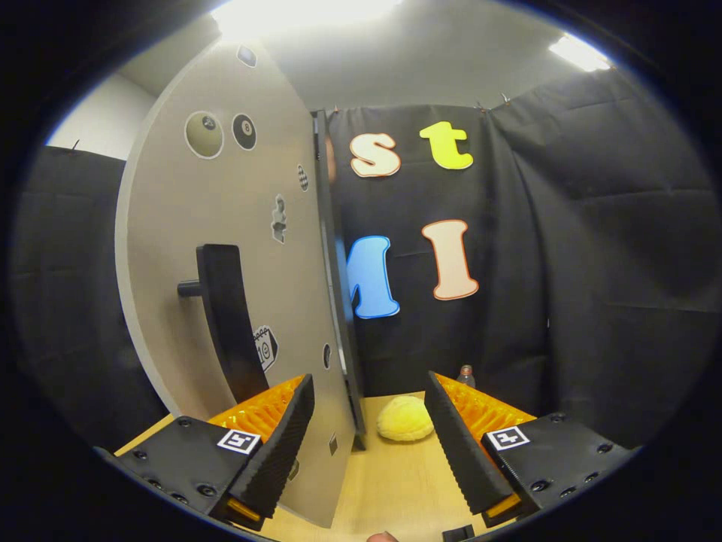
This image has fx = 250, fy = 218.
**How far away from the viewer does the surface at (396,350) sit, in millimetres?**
Close to 864 millimetres.

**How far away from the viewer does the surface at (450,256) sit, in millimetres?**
About 827 millimetres.

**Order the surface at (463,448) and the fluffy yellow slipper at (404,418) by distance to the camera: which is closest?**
The nearer one is the surface at (463,448).

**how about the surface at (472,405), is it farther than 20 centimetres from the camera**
No.

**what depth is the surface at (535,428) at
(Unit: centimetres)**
Around 5.7 centimetres.

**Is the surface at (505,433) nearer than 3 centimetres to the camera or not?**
No.

